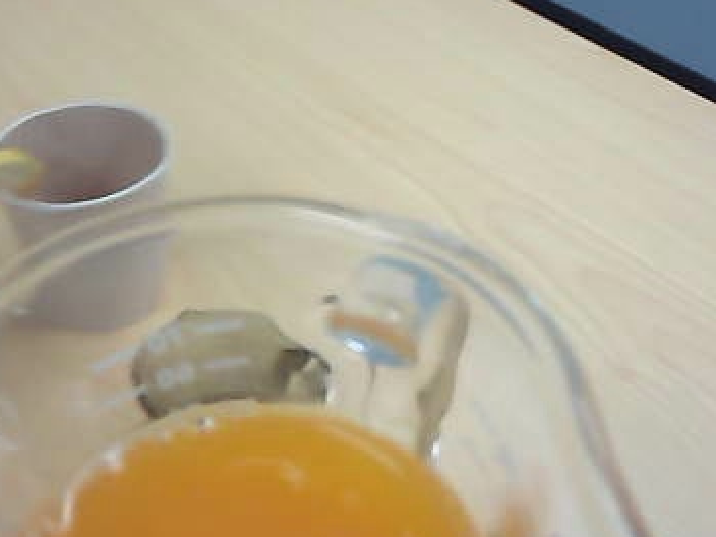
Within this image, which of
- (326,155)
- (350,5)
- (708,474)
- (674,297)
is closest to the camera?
(708,474)

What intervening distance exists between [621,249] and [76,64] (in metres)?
0.37

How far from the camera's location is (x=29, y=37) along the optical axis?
62.8 cm

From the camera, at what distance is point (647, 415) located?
41.6cm

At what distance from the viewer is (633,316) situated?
45.9 cm

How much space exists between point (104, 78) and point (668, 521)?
0.42 metres

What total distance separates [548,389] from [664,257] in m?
0.12

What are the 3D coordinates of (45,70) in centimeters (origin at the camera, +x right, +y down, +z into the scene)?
(-20.5, -13.0, 60.1)

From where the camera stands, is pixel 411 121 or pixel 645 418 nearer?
pixel 645 418

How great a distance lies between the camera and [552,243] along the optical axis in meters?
0.49

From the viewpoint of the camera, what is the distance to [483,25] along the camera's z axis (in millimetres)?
662

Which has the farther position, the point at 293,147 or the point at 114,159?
the point at 293,147

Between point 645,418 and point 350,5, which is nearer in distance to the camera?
point 645,418

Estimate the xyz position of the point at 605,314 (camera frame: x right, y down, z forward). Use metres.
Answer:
(0.122, 0.022, 0.459)

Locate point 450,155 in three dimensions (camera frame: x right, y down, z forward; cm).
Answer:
(5.5, -6.7, 54.7)

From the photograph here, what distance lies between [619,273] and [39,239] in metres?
0.28

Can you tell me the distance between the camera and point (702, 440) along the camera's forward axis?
408mm

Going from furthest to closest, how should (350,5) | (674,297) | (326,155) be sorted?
(350,5)
(326,155)
(674,297)

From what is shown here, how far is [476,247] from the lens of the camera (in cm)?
48.9

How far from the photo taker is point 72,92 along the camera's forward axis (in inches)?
22.93

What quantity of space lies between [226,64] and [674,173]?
29.4 cm

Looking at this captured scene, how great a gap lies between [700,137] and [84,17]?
0.43m

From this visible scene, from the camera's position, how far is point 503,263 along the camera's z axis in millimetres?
482
